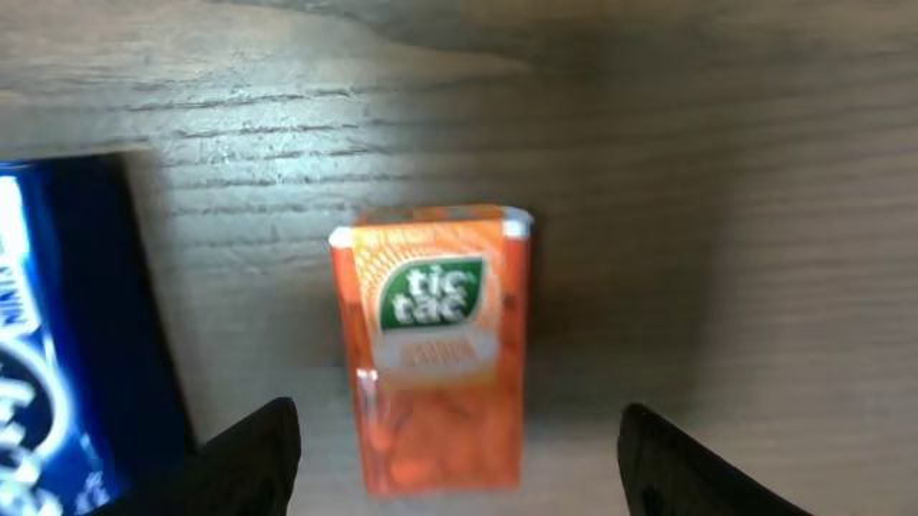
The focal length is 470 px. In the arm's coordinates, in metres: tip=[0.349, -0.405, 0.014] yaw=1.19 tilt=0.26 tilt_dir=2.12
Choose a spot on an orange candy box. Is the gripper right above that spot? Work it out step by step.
Orange candy box: at (435, 344)
Where the gripper would land: (448, 423)
Gap right in the picture ~ -0.003 m
Gap up in the picture ~ 0.018 m
Picture right, in the arm's axes = (cos(yaw), sin(yaw)) = (cos(1.19), sin(1.19)) = (0.372, 0.928)
Picture up, in the arm's axes = (-sin(yaw), cos(yaw)) = (-0.928, 0.372)
Move = gap right * picture right + gap up * picture up = -0.003 * (0.372, 0.928) + 0.018 * (-0.928, 0.372) = (-0.018, 0.004) m
New position = tip + move = (0.349, -0.405) + (-0.018, 0.004) = (0.331, -0.401) m
Length of the move = sqrt((-0.018)**2 + 0.004**2) = 0.018 m
Lined up (within 0.02 m)? 0.018 < 0.02, so yes
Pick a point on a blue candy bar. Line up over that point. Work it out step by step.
Blue candy bar: at (59, 344)
Where the gripper would land: (448, 423)
Gap right in the picture ~ -0.075 m
Gap up in the picture ~ 0.021 m
Picture right, in the arm's axes = (cos(yaw), sin(yaw)) = (cos(1.19), sin(1.19)) = (0.372, 0.928)
Picture up, in the arm's axes = (-sin(yaw), cos(yaw)) = (-0.928, 0.372)
Move = gap right * picture right + gap up * picture up = -0.075 * (0.372, 0.928) + 0.021 * (-0.928, 0.372) = (-0.047, -0.062) m
New position = tip + move = (0.349, -0.405) + (-0.047, -0.062) = (0.302, -0.467) m
Length of the move = sqrt((-0.047)**2 + (-0.062)**2) = 0.078 m
Already lined up (within 0.02 m)? 0.078 >= 0.02, so no
